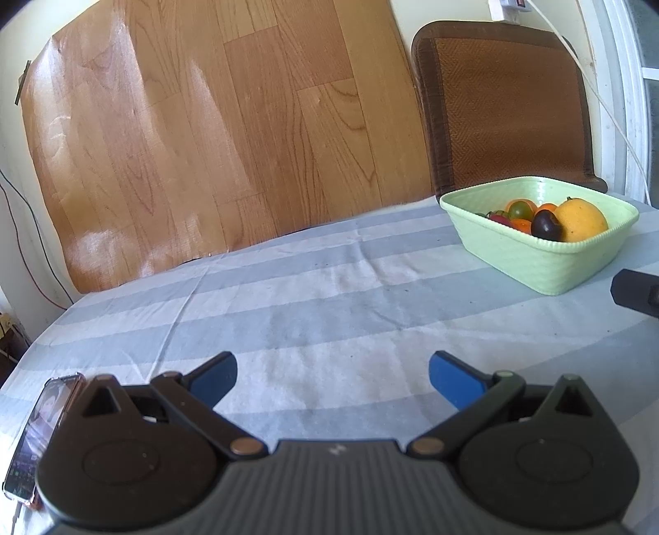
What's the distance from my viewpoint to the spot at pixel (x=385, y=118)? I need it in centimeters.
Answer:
41.6 cm.
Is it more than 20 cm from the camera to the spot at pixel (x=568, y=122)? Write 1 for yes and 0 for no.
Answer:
1
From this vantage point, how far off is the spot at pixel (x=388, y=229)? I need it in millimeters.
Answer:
The spot at pixel (x=388, y=229) sits about 401 mm away.
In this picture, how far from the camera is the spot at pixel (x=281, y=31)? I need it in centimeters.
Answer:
Maybe 33.8 cm.
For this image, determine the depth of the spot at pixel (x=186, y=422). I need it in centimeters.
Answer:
That's 6.5 cm.
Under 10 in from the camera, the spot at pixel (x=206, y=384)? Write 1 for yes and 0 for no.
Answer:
1
